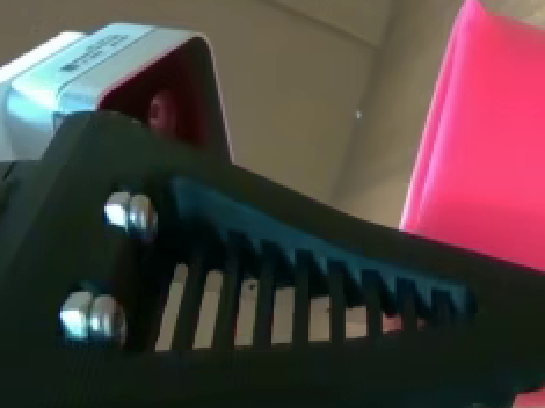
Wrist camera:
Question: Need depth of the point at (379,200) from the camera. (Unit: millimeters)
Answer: Roughly 622 mm

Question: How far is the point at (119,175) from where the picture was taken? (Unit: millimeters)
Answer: Roughly 106 mm

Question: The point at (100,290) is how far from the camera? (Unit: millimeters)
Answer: Roughly 90 mm

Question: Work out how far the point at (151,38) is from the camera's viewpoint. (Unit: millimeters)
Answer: Roughly 174 mm

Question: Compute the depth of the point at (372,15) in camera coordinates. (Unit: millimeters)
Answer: Roughly 773 mm

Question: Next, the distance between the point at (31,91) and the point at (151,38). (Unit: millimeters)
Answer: Roughly 30 mm

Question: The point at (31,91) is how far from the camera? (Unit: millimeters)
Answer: Roughly 157 mm

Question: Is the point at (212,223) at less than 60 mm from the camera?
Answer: No

